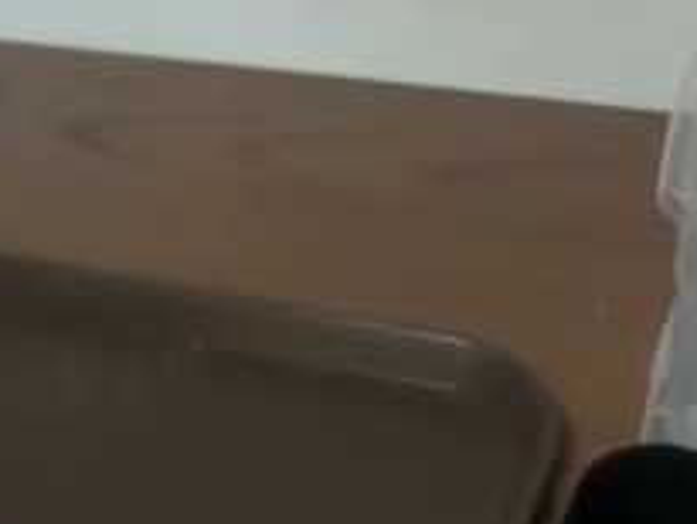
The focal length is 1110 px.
Q1. the spot at 494,505 further from lens than the spot at 375,11
True or false?
A1. false

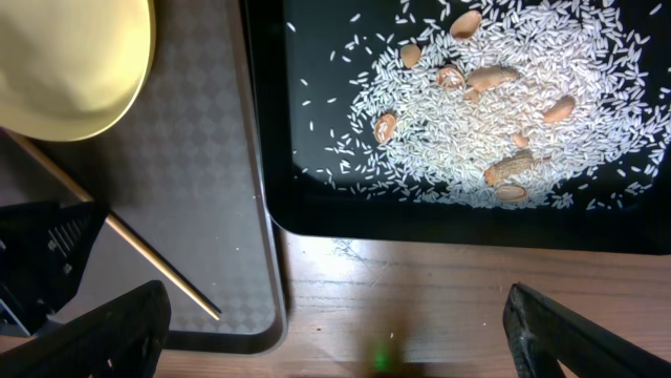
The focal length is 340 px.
Q2. the spot at 90,267 further from lens than the spot at 129,332
True or false?
A2. true

